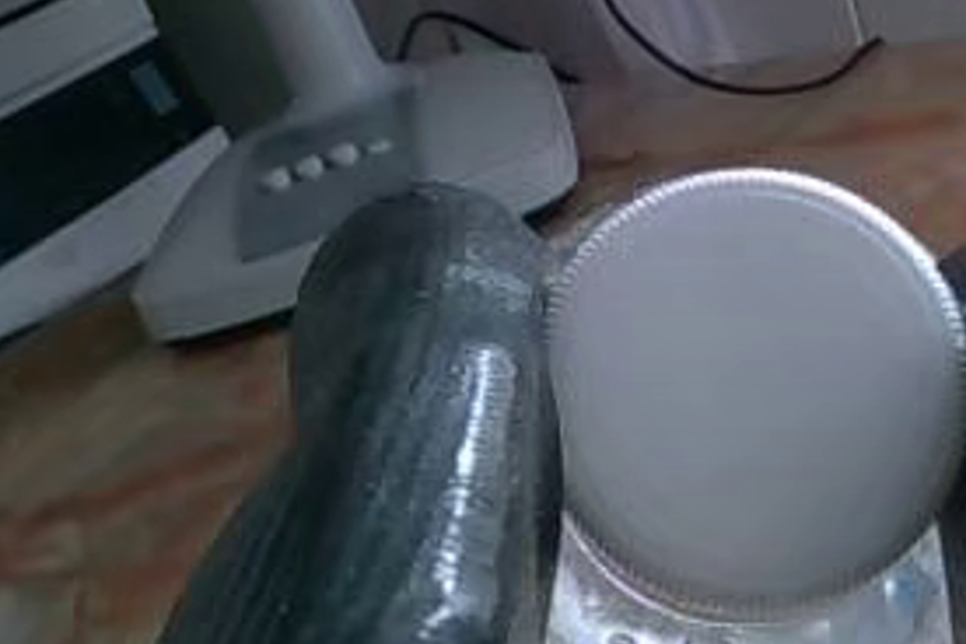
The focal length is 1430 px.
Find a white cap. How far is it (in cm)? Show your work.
Location: (754, 334)
Edges: (747, 174), (773, 611)
Apparent size = √((773 − 747)² + (611 − 174)²) = 438 px
Actual size ≈ 2.8 cm
Depth = focal length × actual size / apparent size = 1430 × 2.8 / 438 = 9.1 cm
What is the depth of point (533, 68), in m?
0.792
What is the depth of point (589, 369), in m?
0.091
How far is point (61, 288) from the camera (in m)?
0.866
